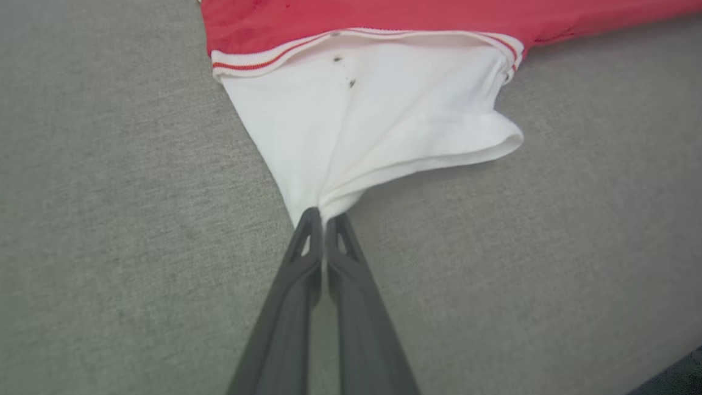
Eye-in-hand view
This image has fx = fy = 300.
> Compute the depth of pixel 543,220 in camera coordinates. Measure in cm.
~14.5 cm
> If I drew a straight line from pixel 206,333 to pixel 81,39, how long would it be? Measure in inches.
~8.2 in
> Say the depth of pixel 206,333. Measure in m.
~0.117 m
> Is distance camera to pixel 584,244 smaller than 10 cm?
No
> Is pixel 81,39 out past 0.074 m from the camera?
Yes
